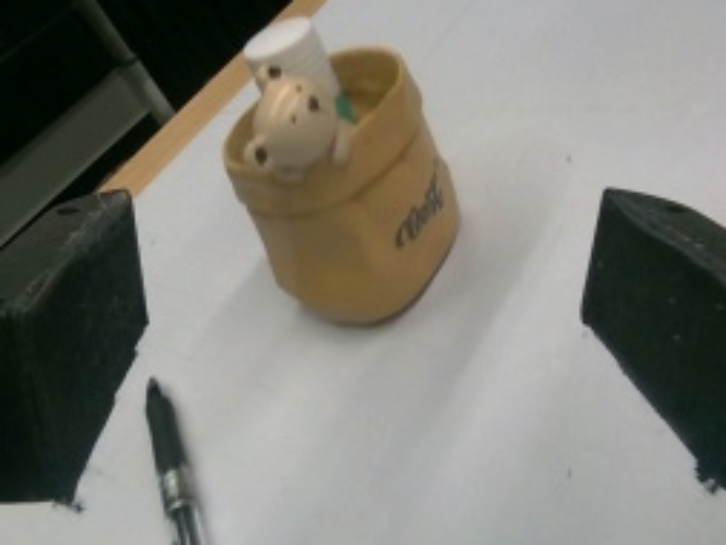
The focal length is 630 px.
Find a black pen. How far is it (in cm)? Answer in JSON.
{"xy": [170, 468], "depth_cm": 22.8}
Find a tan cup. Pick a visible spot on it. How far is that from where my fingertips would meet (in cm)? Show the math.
Where the fingertips would meet: pixel (361, 243), depth ≈ 10.8 cm
Tan cup: pixel (360, 222), depth ≈ 21.5 cm
Forward = object depth - fingertip depth = 21.5 - 10.8 = 10.7 cm
Right of the fingertips ≈ 0.4 cm
Down from the fingertips ≈ -1.2 cm
Total distance = √(forward² + right² + down²) = √(10.7² + 0.4² + (-1.2)²) = 10.8 cm
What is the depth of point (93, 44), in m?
1.680
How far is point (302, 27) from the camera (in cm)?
20.6
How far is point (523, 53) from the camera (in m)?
0.343
